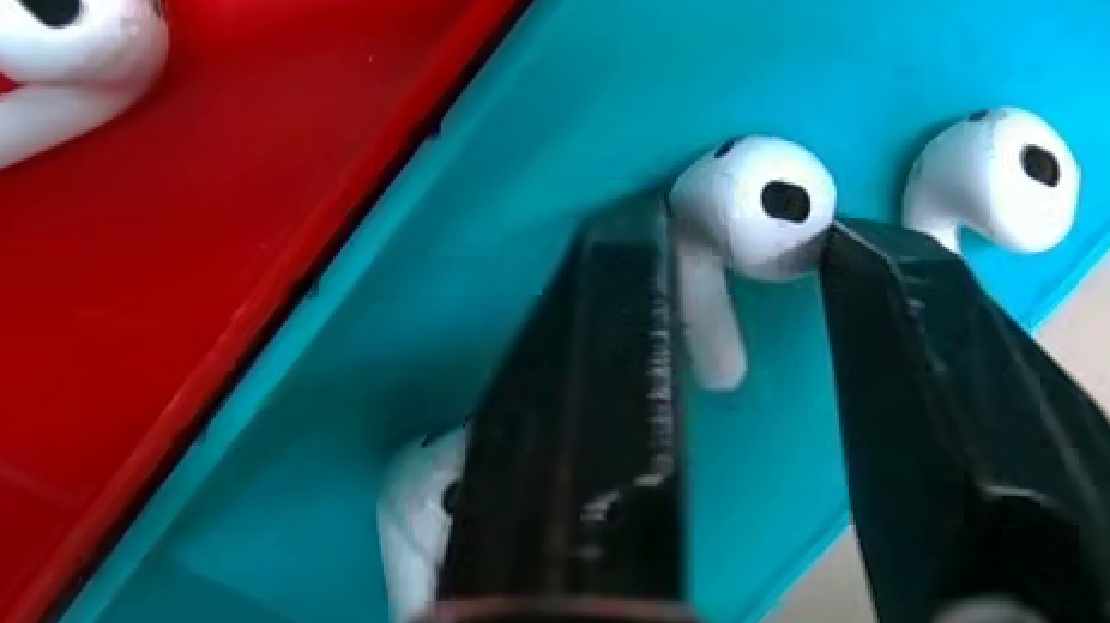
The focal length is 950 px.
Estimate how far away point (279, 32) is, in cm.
9.5
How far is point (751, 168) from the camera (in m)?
0.094
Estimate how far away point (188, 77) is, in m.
0.094
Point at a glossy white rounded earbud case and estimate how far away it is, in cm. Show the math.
Pixel: (996, 173)
Edges: (908, 177), (1081, 183)
Size in pixels = √((1081 - 908)² + (183 - 177)²) = 173 px
Real size ≈ 2.0 cm
Depth = focal length · real size / size in pixels = 950 · 2.0 / 173 = 11.0 cm
